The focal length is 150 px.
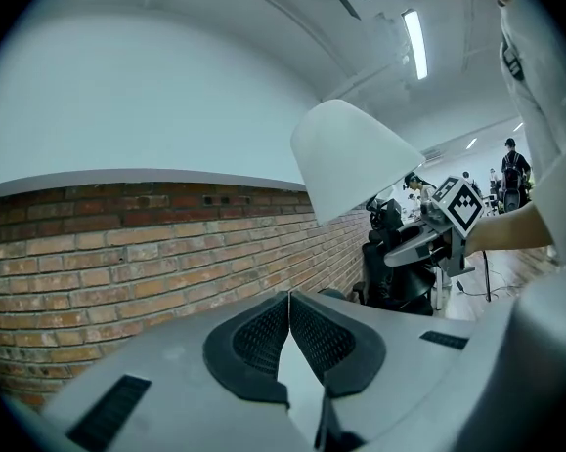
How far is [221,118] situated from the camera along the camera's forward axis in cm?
51.8

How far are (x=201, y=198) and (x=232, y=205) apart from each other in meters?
0.136

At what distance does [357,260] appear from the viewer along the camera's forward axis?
1.376 meters

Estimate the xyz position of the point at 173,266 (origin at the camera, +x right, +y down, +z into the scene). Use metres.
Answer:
(-0.377, 0.141, 0.436)

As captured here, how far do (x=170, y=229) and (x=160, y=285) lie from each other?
0.637ft

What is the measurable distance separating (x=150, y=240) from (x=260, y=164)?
525 millimetres

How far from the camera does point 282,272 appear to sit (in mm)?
742

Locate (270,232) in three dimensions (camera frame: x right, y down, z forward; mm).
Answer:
(-65, 35, 752)

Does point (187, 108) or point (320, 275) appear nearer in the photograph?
point (187, 108)

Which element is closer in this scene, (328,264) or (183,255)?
(183,255)

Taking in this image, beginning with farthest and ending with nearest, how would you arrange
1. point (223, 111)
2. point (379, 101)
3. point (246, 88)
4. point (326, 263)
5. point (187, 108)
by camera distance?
point (379, 101), point (326, 263), point (246, 88), point (223, 111), point (187, 108)

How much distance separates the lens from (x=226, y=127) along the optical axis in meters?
0.530

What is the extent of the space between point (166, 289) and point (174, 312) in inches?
3.34

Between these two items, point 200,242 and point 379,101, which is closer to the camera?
point 200,242

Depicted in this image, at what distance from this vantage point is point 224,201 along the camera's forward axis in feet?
2.029

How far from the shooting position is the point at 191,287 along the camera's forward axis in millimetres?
458

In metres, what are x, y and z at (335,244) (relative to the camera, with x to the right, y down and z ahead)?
(0.425, 0.152, 1.151)

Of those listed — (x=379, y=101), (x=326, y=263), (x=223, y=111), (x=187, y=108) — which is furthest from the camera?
(x=379, y=101)

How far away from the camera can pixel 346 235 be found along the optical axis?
1319 millimetres

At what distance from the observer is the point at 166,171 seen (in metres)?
0.373

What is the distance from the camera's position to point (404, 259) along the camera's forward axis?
196mm

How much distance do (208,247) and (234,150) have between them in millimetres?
397

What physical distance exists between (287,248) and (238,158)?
1.694ft
